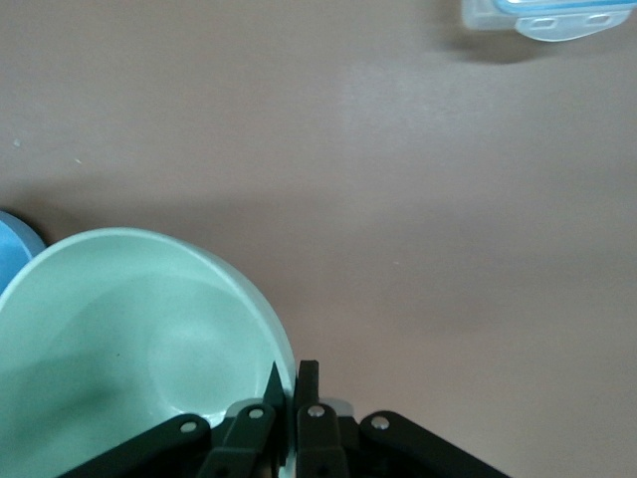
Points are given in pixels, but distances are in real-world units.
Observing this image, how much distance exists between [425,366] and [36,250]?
15.86 inches

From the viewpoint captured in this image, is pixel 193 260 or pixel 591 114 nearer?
pixel 193 260

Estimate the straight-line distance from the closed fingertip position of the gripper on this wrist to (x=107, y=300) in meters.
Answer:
0.09

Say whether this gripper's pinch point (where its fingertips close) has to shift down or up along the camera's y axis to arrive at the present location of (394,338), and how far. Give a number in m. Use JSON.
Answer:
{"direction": "down", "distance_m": 0.043}

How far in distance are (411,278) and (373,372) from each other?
0.11 meters

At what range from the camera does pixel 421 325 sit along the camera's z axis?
403 millimetres

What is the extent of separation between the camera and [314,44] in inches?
13.62

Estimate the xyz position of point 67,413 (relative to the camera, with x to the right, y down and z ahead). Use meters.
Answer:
(-0.107, 0.073, 0.161)

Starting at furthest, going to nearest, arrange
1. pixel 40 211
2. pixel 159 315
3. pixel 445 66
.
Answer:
pixel 40 211
pixel 445 66
pixel 159 315

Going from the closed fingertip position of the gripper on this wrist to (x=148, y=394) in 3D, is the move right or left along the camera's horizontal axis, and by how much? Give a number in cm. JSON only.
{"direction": "left", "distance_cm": 7.3}

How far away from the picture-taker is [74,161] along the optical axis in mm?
368

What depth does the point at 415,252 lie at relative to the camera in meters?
0.39

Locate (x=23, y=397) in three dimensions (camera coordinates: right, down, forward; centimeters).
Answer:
(-11.5, 6.1, 14.8)

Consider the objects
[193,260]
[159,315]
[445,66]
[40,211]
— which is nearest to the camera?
[193,260]

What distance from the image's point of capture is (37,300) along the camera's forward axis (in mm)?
144

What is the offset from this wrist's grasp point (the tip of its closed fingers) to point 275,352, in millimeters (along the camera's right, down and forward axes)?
(-5, -21, -29)

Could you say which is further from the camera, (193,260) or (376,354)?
(376,354)

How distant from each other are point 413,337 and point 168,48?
1.206 ft

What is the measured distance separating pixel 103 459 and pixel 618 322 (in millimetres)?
483

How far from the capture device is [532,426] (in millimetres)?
428

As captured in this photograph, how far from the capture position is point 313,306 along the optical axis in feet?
1.31

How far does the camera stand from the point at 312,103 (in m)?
0.36

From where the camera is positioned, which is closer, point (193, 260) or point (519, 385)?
point (193, 260)

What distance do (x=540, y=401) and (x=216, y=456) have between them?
445 millimetres

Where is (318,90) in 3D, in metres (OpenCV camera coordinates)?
(-0.002, -0.139, 0.355)

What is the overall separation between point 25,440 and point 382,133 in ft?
1.08

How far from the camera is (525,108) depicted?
1.180ft
